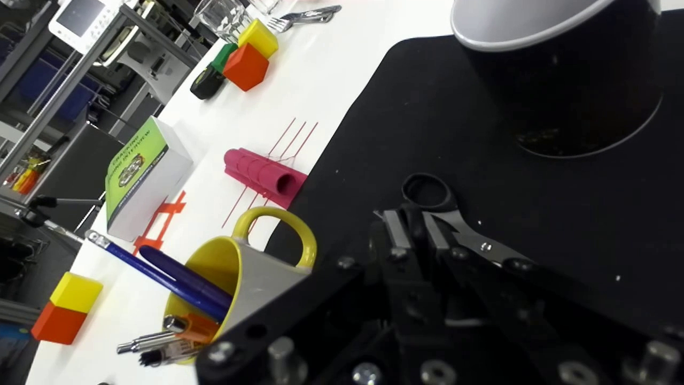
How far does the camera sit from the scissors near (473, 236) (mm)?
I'd estimate 255 mm.
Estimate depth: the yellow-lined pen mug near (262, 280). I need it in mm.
Its depth is about 242 mm.
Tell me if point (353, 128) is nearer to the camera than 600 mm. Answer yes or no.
yes
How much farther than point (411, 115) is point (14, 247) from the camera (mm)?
By about 3367 mm.
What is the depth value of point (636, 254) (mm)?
I'd estimate 199 mm.
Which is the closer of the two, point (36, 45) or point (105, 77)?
Pretty sure it's point (36, 45).
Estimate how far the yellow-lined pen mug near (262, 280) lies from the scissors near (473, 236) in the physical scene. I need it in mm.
Approximately 139 mm.
